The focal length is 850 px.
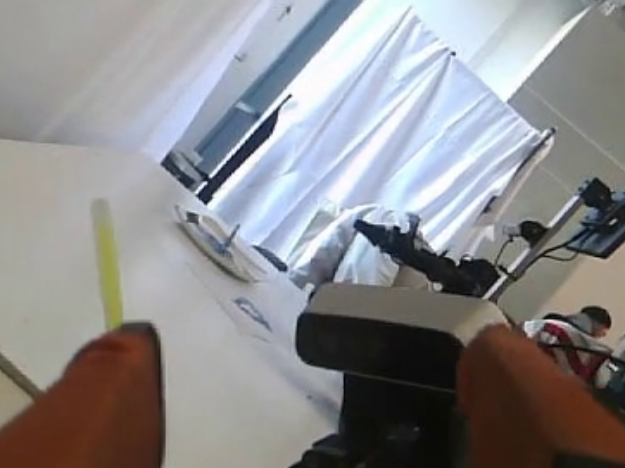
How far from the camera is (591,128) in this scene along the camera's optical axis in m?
4.817

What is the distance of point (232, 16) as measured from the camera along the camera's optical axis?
2015 millimetres

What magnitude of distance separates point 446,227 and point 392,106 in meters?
0.523

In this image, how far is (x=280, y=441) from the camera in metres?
1.173

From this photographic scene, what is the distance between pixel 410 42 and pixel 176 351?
7.772 ft

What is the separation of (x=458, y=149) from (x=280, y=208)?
29.84 inches

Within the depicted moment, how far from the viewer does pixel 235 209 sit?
3236 millimetres

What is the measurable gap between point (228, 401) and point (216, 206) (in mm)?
2158

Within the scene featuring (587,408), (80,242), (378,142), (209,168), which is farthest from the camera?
(209,168)

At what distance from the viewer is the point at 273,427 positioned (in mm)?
1197

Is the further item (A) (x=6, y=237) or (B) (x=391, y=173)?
(B) (x=391, y=173)

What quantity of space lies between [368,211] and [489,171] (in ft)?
2.561

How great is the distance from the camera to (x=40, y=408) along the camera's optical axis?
0.302 ft

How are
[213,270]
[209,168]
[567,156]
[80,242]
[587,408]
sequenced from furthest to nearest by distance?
[567,156] → [209,168] → [213,270] → [80,242] → [587,408]

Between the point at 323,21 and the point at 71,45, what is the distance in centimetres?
297.1

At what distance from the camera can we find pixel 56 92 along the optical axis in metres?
1.496

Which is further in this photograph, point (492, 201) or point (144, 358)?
point (492, 201)

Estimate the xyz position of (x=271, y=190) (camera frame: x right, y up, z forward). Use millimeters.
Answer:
(-155, 165, 3243)

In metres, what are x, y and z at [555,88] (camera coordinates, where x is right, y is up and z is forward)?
(1.375, 0.822, 4.764)

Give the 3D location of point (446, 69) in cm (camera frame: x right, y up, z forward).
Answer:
(53.0, 64.9, 331.5)

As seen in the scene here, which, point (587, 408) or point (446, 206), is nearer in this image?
point (587, 408)

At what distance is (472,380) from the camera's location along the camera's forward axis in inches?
4.74

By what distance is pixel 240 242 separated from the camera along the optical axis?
2.069 metres
